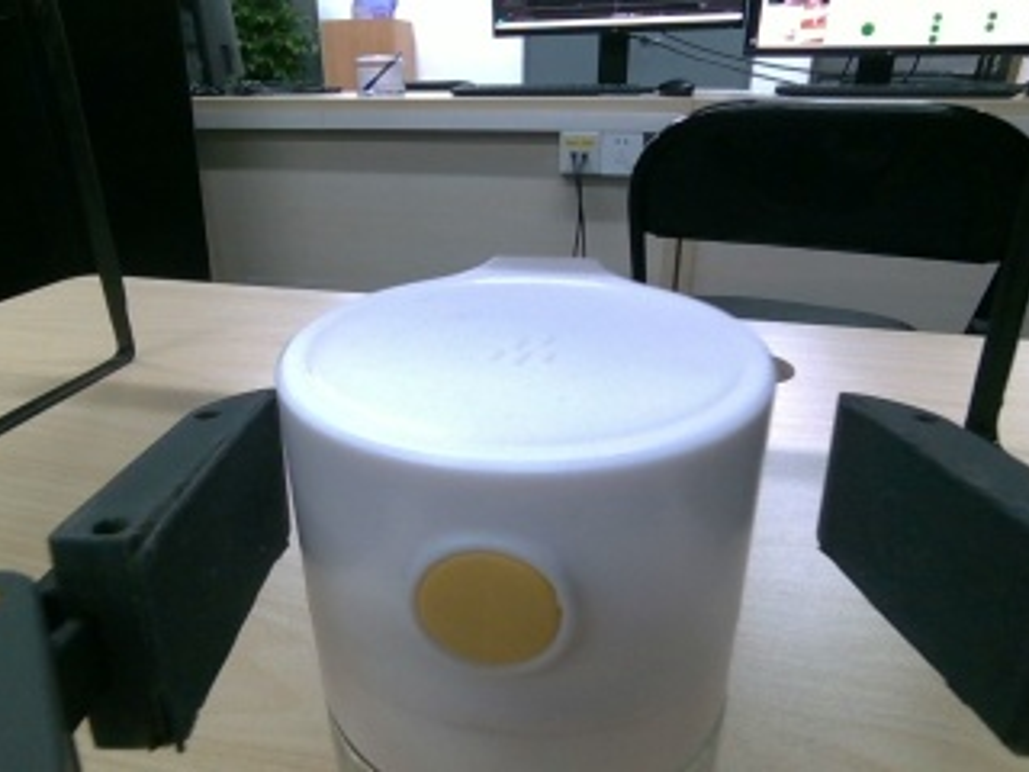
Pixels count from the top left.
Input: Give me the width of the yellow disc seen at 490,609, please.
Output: 1.4 cm.
